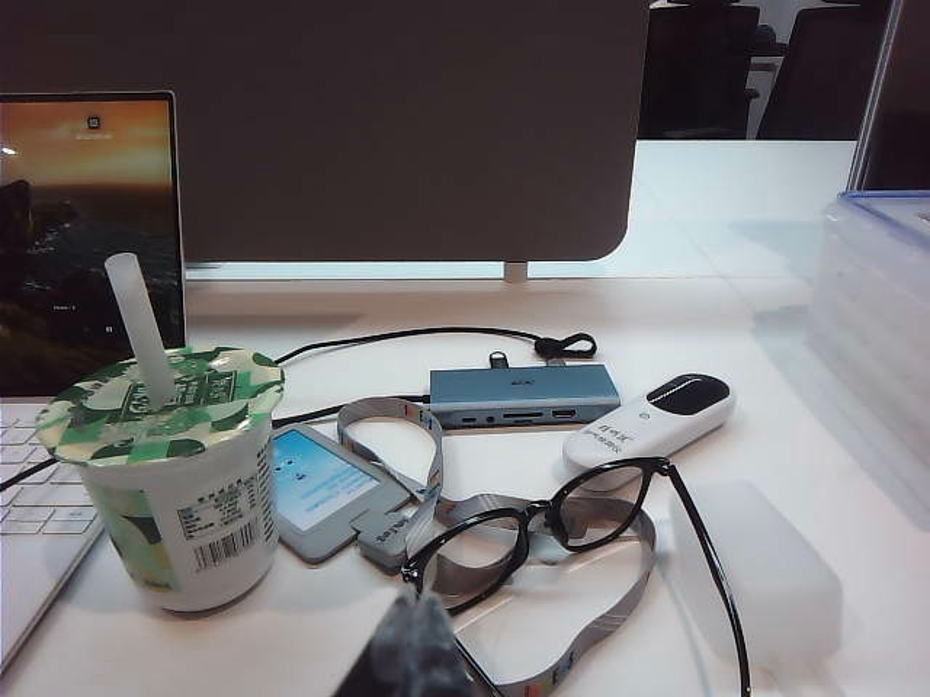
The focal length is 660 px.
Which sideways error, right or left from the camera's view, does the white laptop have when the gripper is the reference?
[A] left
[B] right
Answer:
A
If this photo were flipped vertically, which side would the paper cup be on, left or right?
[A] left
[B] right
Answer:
A
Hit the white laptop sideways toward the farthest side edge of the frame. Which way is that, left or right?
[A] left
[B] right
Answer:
B
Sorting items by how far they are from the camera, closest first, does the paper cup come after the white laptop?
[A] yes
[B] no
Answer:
B
